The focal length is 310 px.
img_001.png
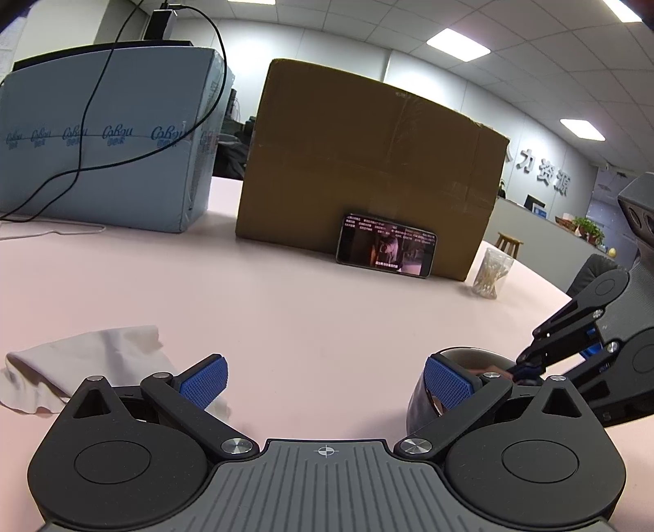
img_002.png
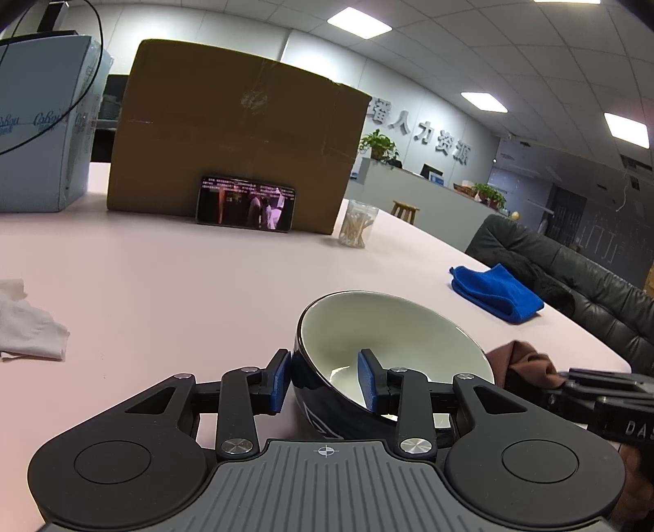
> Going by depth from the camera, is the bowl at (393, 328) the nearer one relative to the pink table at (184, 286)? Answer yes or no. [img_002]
yes
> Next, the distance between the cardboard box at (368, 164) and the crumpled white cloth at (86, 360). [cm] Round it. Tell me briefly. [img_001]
The distance is about 43 centimetres.
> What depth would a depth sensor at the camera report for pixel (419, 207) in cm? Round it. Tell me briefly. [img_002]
That's 324 centimetres.
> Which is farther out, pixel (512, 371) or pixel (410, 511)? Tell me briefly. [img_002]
It's pixel (512, 371).
